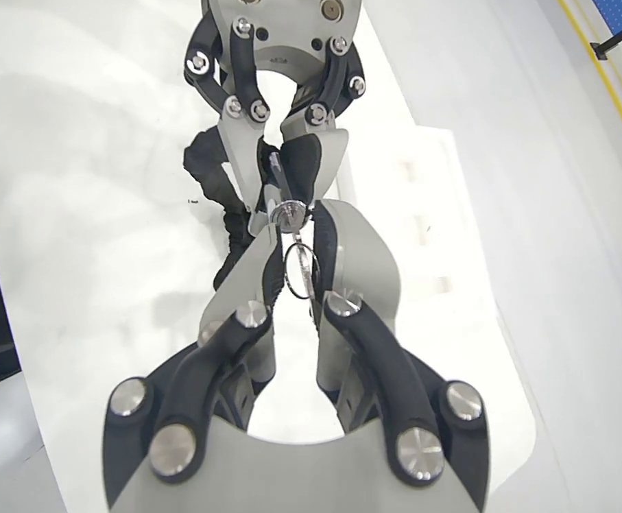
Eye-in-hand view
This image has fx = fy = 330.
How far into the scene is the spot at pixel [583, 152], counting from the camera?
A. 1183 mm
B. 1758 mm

B

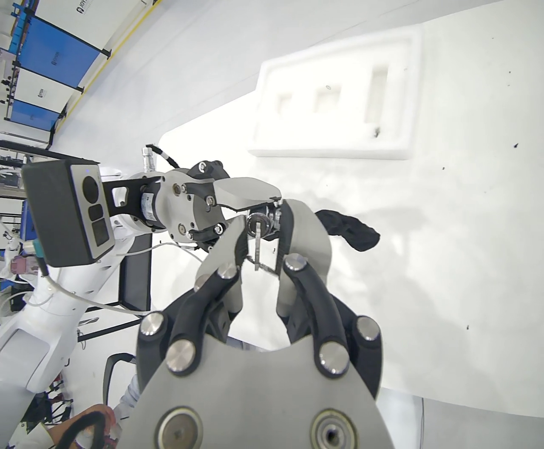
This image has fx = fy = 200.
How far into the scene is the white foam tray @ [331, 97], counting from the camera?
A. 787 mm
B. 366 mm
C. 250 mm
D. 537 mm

B

